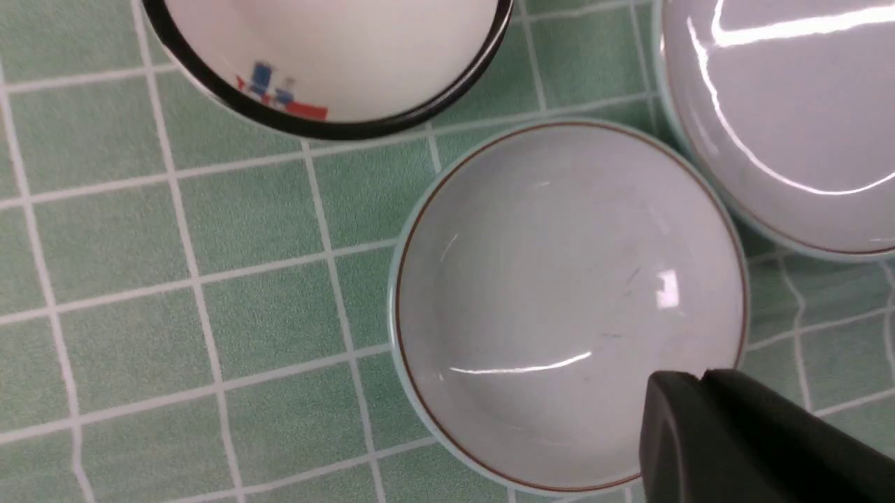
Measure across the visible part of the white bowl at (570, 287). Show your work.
Real size ~ 13.5 cm
Opposite edges: (440, 440), (683, 160)
Size in pixels = sqrt((683 - 440)**2 + (440 - 160)**2) = 371 px
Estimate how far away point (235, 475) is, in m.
0.230
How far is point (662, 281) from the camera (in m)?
0.263
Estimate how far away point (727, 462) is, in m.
0.089
